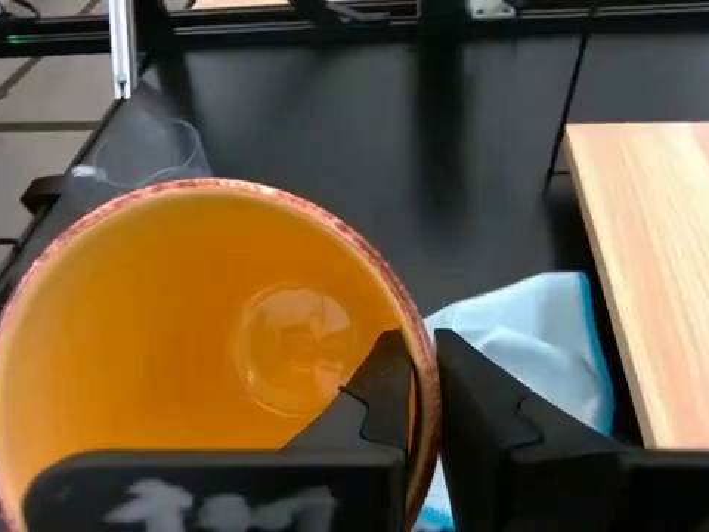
What's nearer the camera in this picture, pixel (485, 282) or pixel (123, 282)? Answer in a sentence.
Answer: Of pixel (485, 282) and pixel (123, 282), nearest the camera position is pixel (123, 282).
How far off is pixel (142, 34) from the orange mug seen at (192, 368) in inches? Answer in a sentence.
Answer: The segment joining the orange mug seen at (192, 368) and pixel (142, 34) has a length of 23.2 inches.
Am I right that pixel (689, 300) is closer to the camera than the orange mug seen at (192, 368), or not? (yes/no)
Answer: No
Work out how far pixel (142, 34) is from the camera's viewpoint. (Unit: inches) Tell me briefly.
Answer: The distance from the camera to pixel (142, 34) is 23.2 inches.
From this vantage point, how far off is pixel (141, 113) in inches? Tell me briefly.
Answer: The distance between the lens and pixel (141, 113) is 20.4 inches.
Please report the distance between the lens and pixel (359, 167). (Unit: inches) Tell me briefly.
Answer: From the lens, pixel (359, 167) is about 16.9 inches away.
Report the depth value at pixel (56, 336). (Unit: inches) Tell me briefly.
Answer: The range from the camera to pixel (56, 336) is 4.1 inches.
